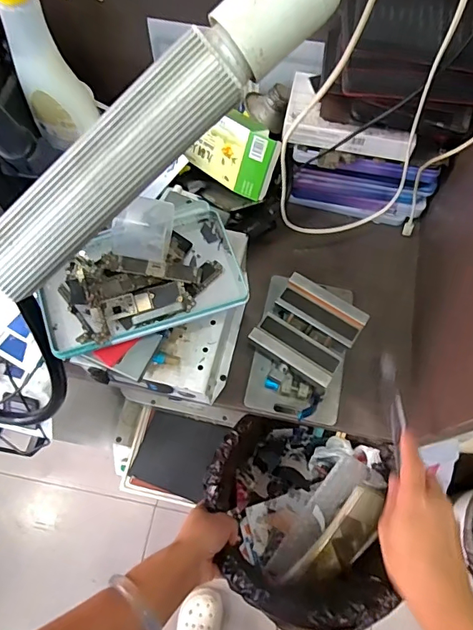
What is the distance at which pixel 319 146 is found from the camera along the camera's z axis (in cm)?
54.1

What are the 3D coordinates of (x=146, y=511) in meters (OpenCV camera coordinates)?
(-0.254, 0.554, 1.268)

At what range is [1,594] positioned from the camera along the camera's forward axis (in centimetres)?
116.8

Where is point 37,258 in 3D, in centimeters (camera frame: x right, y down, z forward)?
(-10.3, -2.9, 23.4)

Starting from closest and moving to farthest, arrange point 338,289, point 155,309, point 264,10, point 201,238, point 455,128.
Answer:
point 264,10 < point 155,309 < point 201,238 < point 455,128 < point 338,289

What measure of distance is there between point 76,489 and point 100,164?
1222 mm

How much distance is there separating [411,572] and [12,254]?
0.363 meters

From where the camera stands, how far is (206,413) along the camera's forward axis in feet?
2.381

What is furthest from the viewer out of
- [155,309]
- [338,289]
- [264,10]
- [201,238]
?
[338,289]

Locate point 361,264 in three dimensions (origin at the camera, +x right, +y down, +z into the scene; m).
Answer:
(0.172, -0.070, 0.618)

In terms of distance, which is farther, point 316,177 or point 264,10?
point 316,177

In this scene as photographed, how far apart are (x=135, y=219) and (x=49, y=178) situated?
20.2cm

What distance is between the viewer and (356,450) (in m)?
0.595

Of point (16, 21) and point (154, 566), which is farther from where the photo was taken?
point (16, 21)

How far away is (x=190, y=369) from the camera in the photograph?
0.466m

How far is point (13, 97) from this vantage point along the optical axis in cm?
56.5

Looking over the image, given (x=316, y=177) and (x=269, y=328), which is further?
(x=316, y=177)

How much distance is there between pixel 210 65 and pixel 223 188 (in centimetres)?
39.7

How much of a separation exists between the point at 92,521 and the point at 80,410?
0.638m

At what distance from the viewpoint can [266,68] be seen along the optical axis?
0.215 meters

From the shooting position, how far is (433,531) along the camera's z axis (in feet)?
1.160

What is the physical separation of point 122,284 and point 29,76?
12.49 inches

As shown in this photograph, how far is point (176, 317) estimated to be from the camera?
16.20 inches
